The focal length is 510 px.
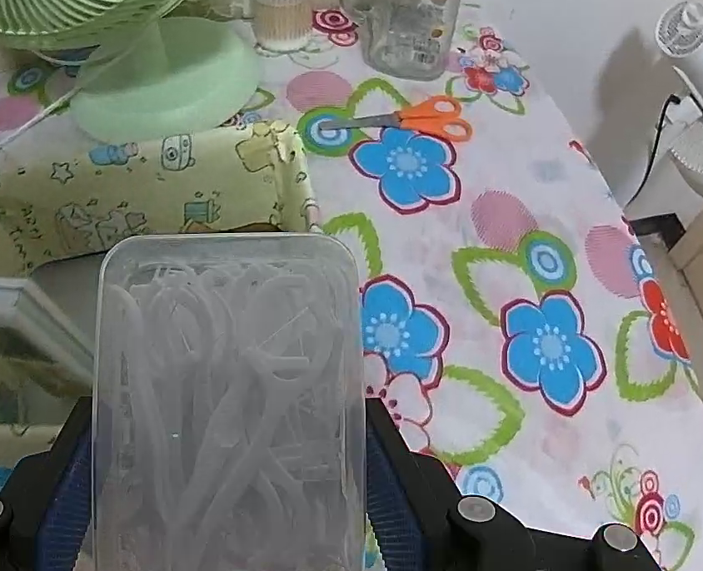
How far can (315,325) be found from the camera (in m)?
0.107

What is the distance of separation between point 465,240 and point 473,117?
13.2 centimetres

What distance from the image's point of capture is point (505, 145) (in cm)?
41.1

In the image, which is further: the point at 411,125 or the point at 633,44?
the point at 633,44

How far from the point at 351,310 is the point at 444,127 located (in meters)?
0.342

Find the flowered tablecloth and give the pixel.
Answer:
(526,243)

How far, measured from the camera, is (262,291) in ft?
0.351

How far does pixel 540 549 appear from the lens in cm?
7.4

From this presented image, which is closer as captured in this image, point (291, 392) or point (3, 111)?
point (291, 392)

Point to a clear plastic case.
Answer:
(226, 426)

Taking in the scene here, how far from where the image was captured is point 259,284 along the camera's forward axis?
4.23 inches

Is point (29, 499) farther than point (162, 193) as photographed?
No

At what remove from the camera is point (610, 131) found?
837 millimetres

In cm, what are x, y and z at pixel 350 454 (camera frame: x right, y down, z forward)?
(0.1, 3.6, 10.5)

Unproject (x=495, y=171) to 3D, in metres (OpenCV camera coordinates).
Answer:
(0.118, -0.089, 0.394)

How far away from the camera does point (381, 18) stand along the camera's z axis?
393mm

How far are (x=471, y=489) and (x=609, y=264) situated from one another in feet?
0.667

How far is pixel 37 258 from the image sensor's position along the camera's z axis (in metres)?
0.291

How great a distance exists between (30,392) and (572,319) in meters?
0.356
